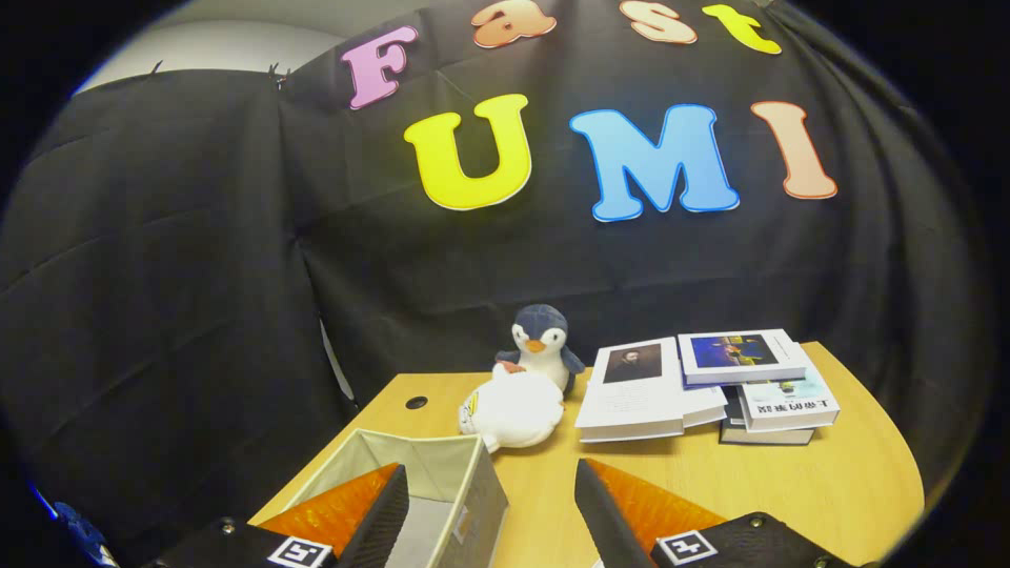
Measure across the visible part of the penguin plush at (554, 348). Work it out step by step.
Actual size ≈ 16.0 cm
Opposite edges: (511, 327), (583, 363)
Apparent size = √((583 - 511)² + (363 - 327)²) = 80 px
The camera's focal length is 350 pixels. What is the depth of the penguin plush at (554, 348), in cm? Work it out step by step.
Depth = focal length · actual size / apparent size = 350 · 16.0 / 80 = 70.0 cm
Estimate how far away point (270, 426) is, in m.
0.90
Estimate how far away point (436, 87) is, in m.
0.69
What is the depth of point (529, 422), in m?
0.54
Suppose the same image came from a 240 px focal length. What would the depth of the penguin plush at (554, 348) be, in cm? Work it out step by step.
Depth = focal length · actual size / apparent size = 240 · 16.0 / 80 = 48.0 cm
